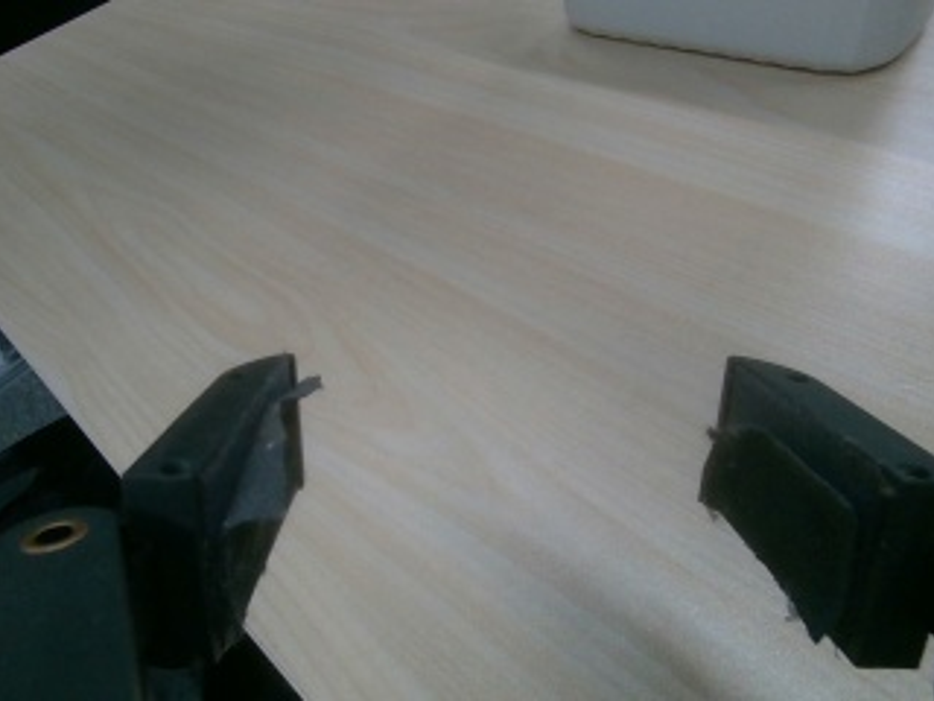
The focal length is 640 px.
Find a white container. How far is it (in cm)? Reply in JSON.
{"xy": [821, 36], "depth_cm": 23.0}
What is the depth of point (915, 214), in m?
0.189
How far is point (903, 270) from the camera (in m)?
0.177
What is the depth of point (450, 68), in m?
0.299
